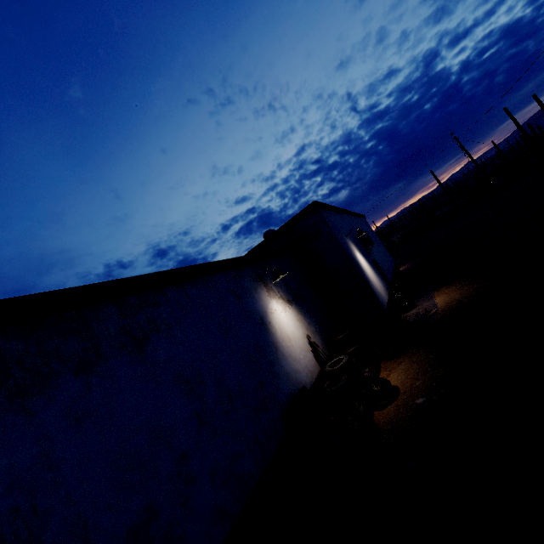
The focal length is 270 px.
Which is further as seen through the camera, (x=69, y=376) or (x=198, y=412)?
(x=198, y=412)

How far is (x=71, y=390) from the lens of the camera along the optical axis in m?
2.80

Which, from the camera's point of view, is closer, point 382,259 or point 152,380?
point 152,380

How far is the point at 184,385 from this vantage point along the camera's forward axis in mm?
3793

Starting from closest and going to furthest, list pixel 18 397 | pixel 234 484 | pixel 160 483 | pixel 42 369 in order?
pixel 18 397, pixel 42 369, pixel 160 483, pixel 234 484

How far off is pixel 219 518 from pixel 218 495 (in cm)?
21

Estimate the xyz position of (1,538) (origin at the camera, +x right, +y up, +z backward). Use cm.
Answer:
(-200, -197, -201)

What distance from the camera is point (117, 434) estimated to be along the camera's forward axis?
2.89 metres

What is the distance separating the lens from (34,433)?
243 centimetres

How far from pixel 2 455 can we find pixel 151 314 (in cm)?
202

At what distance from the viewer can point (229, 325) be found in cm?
516

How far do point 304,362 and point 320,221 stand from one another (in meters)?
4.76

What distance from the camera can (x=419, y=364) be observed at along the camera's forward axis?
235 inches

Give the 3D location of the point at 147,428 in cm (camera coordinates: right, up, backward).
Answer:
(-144, -181, -314)

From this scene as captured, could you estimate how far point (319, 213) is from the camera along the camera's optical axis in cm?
912

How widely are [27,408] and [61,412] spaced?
275 mm

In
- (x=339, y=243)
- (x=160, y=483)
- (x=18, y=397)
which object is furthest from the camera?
(x=339, y=243)

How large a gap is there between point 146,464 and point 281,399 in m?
2.72

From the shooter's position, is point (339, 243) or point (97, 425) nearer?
point (97, 425)

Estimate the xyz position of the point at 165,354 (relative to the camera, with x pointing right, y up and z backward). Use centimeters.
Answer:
(-150, -116, -381)

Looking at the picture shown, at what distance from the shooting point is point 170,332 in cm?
407

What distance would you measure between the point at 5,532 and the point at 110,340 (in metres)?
1.72

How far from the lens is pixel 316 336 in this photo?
769 cm
